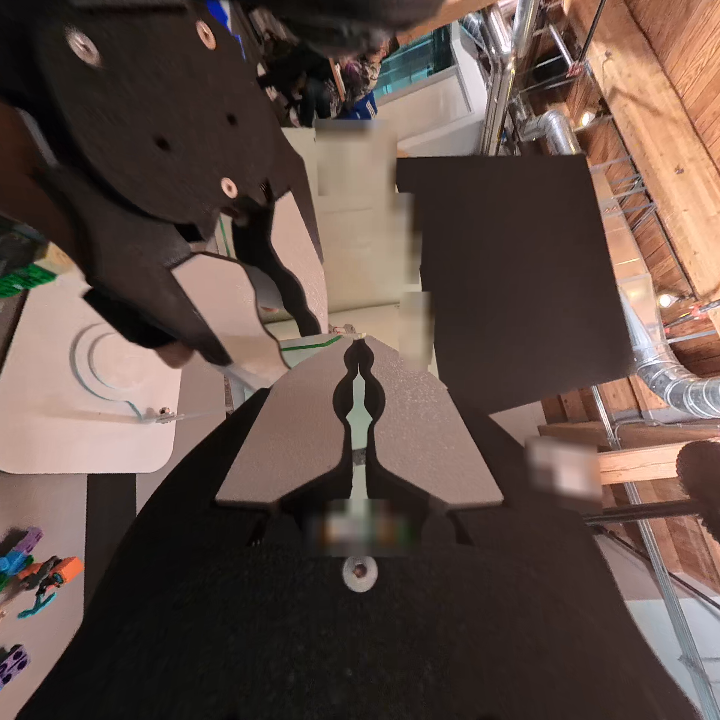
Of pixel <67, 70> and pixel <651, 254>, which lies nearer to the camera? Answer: Closer: pixel <67, 70>
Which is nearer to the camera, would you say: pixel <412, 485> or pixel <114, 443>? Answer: pixel <412, 485>
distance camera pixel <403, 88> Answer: About 489.7 centimeters.
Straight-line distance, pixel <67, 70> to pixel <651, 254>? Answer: Close to 447.3 centimeters.
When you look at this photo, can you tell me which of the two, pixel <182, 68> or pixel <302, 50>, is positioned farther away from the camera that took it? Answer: Pixel <302, 50> is further away.
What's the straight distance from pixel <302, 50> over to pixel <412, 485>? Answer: About 410.1 centimeters, straight-line.
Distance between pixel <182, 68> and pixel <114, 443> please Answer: They're about 34.4 centimeters apart.
